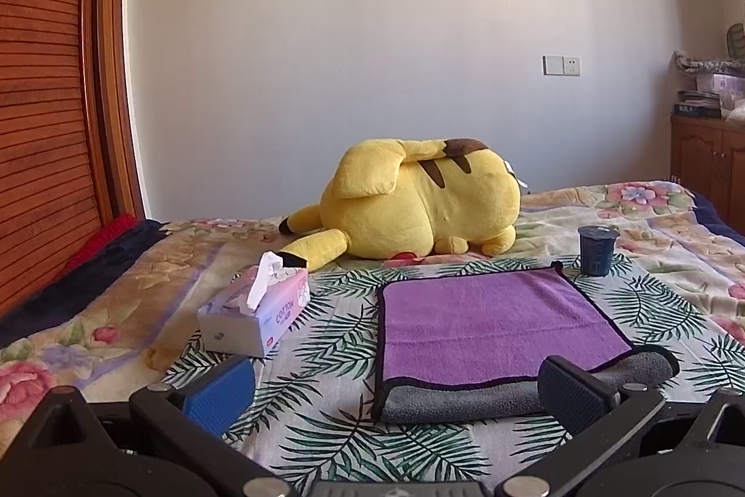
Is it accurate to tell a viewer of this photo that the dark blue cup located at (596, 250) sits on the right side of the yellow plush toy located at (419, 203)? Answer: yes
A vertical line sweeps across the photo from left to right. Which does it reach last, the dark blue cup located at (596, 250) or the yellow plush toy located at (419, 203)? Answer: the dark blue cup
